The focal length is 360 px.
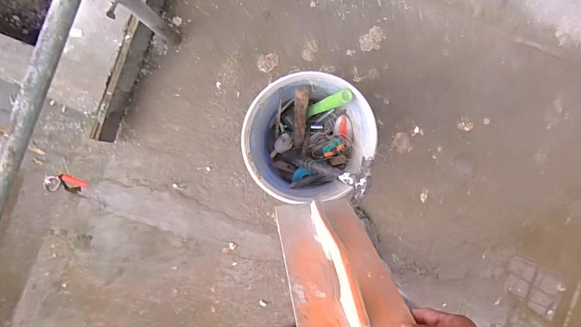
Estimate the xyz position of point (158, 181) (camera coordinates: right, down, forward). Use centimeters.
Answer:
(-42.0, 5.8, 114.1)

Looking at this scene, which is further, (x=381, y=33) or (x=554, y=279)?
(x=554, y=279)

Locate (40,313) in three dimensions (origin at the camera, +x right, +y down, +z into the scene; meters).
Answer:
(-0.810, 0.486, 1.167)

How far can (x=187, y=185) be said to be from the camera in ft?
3.770

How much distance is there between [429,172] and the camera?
110.3 centimetres

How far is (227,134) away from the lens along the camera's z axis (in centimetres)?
113.0

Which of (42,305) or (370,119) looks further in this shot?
(42,305)

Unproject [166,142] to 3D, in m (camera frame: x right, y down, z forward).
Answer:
(-0.386, -0.066, 1.119)

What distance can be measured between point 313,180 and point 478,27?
653 millimetres

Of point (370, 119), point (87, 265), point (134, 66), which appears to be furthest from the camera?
point (87, 265)

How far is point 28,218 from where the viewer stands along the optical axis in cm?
125.5

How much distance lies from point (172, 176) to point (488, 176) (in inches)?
38.30

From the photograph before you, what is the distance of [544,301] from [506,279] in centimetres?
32.9

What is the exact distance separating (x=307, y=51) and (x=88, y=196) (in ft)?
2.743

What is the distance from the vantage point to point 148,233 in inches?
44.34

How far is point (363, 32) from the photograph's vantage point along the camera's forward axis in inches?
43.53

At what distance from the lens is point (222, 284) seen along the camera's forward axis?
1163 mm

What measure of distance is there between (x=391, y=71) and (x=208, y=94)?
564 millimetres

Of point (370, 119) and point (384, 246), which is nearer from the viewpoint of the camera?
point (370, 119)

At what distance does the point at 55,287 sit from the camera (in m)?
1.156

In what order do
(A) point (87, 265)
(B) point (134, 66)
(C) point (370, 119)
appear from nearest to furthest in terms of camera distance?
(C) point (370, 119)
(B) point (134, 66)
(A) point (87, 265)

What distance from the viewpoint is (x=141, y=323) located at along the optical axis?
1.149 meters

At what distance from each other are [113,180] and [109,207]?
8.6 cm
